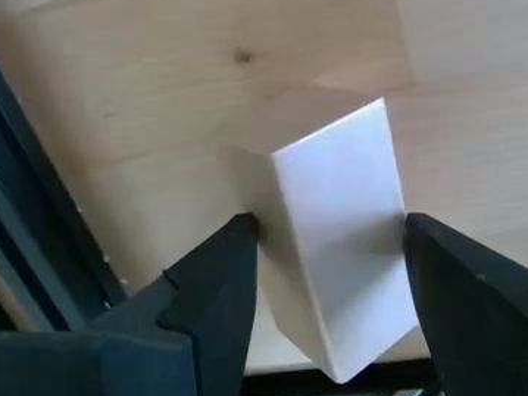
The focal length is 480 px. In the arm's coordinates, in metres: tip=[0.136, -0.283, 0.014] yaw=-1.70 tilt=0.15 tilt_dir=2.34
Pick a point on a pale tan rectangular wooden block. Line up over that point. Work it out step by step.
Pale tan rectangular wooden block: pixel (309, 153)
Where the gripper would land: (323, 237)
Offset right in the picture ≈ -0.004 m
Offset up in the picture ≈ 0.025 m
Picture right, in the arm's axes = (cos(yaw), sin(yaw)) = (cos(-1.70), sin(-1.70)) = (-0.129, -0.992)
Picture up, in the arm's axes = (-sin(yaw), cos(yaw)) = (0.992, -0.129)
Move = offset right · picture right + offset up · picture up = -0.004 · (-0.129, -0.992) + 0.025 · (0.992, -0.129) = (0.025, 0.001) m
Goal = tip + move = (0.136, -0.283) + (0.025, 0.001) = (0.161, -0.282) m
Length of the move = √(0.025² + 0.001²) = 0.025 m
Lined up to begin with (within 0.02 m)? 0.025 ≥ 0.02, so no
